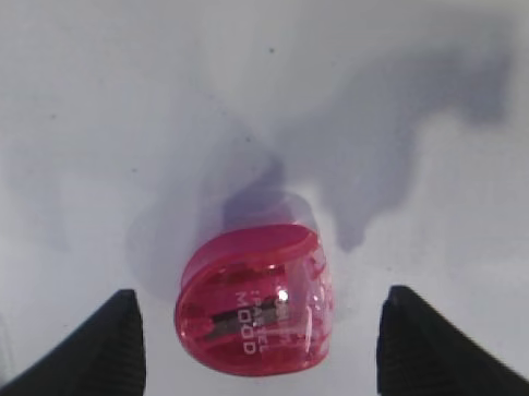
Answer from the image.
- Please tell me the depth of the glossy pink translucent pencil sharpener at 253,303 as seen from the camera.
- Its depth is about 5.3 in.
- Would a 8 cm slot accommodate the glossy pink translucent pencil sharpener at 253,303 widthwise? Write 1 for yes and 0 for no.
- 1
